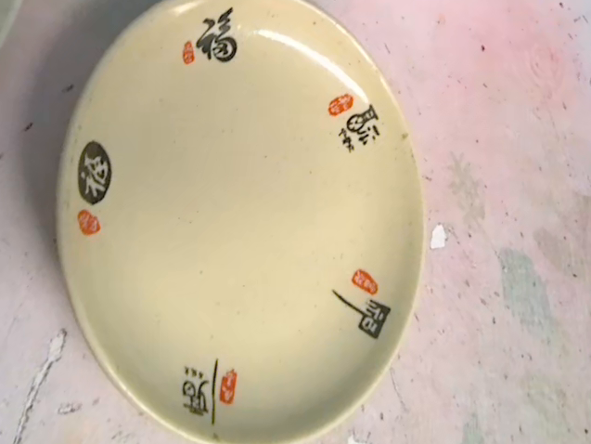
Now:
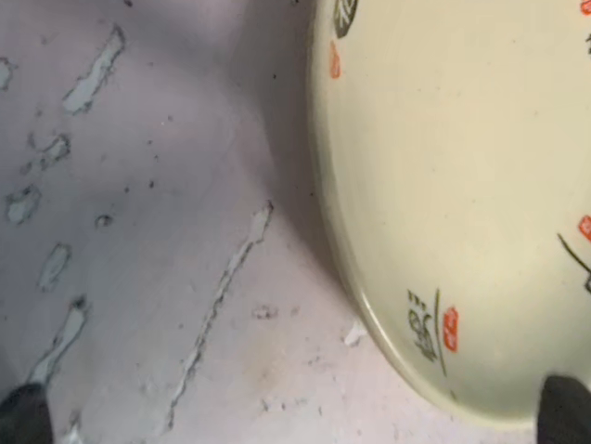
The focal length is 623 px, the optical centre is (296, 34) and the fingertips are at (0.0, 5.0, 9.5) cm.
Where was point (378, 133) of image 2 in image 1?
[145, 259]
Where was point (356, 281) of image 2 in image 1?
[119, 373]
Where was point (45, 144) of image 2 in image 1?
out of view
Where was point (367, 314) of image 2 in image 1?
[131, 396]
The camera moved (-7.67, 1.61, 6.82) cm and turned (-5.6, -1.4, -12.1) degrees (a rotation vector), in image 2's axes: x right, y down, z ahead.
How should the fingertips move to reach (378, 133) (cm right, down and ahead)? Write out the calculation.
In image 1: (145, 259)
Lens distortion: small
Without the rotation = (145, 259) rotated by (5.6, 1.4, 12.1) degrees = (129, 158)
Shift in x = 129 - 378 = -249 px
Pixels from centre = 129 - 296 = -167 px
Depth = (focal length · move right - pixels from centre · move ahead) / shift = (623 · (-7.67) - (-167) · 6.82) / (-249) = (-4778.41 - (-1138.94)) / (-249) = -3639.47 / (-249) = 14.6 cm
Right of the camera = (x - centre x) · depth / focal length = (378 - 296) · 14.6 / 623 = 1.9 cm
Down from the camera = (y - centre y) · depth / focal length = (133 - 34) · 14.6 / 623 = 2.3 cm
From the fingertips = (right, down, depth) - fingertips = (1.9, 2.3, 14.6) - (0.0, 5.0, 9.5) = (1.9, -2.7, 5.1) cm
Between the fingers? no
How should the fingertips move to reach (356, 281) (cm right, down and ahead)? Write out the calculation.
In image 1: (119, 373)
Lens distortion: small
Without the rotation = (119, 373) rotated by (5.6, 1.4, 12.1) degrees = (85, 256)
Shift in x = 85 - 356 = -271 px
Pixels from centre = 85 - 296 = -211 px
Depth = (focal length · move right - pixels from centre · move ahead) / shift = (623 · (-7.67) - (-211) · 6.82) / (-271) = (-4778.41 - (-1439.02)) / (-271) = -3339.39 / (-271) = 12.3 cm
Right of the camera ≈ 1.2 cm
Down from the camera ≈ 4.5 cm
From the fingertips = (right, down, depth) - fingertips = (1.2, 4.5, 12.3) - (0.0, 5.0, 9.5) = (1.2, -0.5, 2.8) cm
Between the fingers? no
